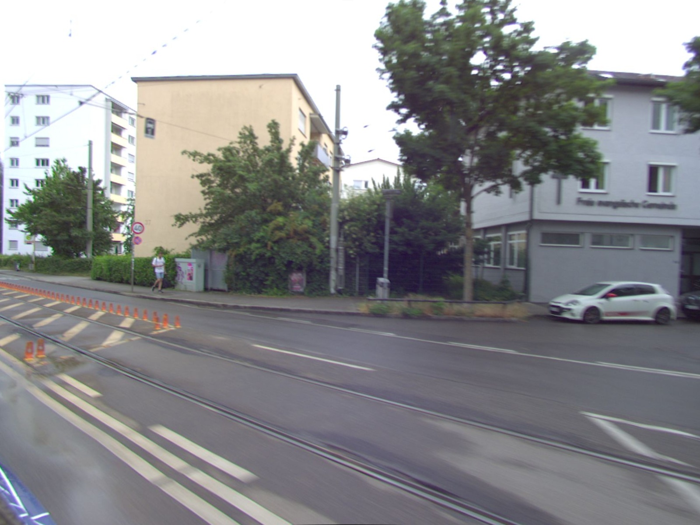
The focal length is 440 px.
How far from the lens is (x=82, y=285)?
2447 cm

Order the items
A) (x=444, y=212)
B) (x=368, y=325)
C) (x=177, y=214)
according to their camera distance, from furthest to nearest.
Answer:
(x=177, y=214) → (x=444, y=212) → (x=368, y=325)

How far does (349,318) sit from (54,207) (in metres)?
35.2

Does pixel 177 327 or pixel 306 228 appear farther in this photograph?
pixel 306 228

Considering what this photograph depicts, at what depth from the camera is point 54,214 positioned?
118ft

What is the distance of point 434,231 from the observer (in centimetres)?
1982

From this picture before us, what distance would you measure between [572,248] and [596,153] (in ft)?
23.2

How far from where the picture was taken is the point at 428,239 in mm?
21531

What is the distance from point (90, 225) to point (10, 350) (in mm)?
34550

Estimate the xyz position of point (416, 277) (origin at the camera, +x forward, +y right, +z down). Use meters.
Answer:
(20.89, 3.18, 0.71)

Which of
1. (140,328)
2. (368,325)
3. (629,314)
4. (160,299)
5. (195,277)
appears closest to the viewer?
(140,328)

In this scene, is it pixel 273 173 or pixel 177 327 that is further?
pixel 273 173

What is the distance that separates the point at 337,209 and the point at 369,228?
5.33ft

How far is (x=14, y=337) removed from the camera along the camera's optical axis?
855cm

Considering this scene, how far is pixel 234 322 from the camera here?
1185 cm

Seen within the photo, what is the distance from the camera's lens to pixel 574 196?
19325 mm

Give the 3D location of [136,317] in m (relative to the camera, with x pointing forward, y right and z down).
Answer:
(12.14, -5.94, 1.49)

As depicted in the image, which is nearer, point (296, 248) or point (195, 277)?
point (296, 248)

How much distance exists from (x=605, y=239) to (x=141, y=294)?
2131cm

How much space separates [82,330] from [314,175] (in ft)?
48.7

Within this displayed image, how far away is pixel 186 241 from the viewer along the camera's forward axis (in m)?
27.2

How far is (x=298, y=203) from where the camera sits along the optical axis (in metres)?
22.8

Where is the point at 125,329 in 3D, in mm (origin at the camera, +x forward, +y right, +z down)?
(10048, -5155, 1489)
